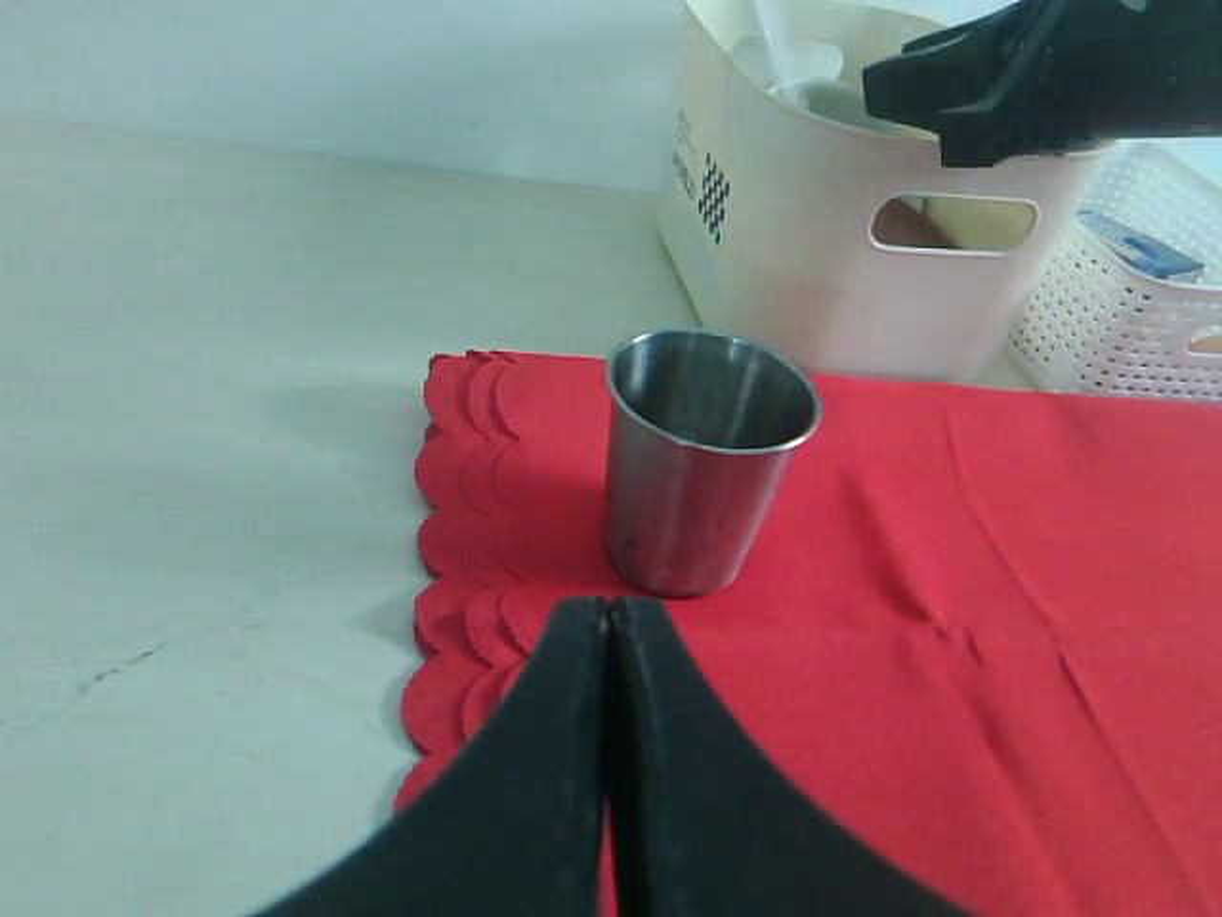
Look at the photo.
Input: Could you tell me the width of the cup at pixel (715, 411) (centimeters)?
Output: 6.2 cm
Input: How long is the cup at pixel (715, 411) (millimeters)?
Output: 96 mm
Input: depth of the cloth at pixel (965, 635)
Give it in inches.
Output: 14.2 in
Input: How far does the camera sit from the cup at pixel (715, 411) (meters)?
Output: 0.360 m
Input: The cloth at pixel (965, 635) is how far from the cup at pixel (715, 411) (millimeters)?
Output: 128 mm
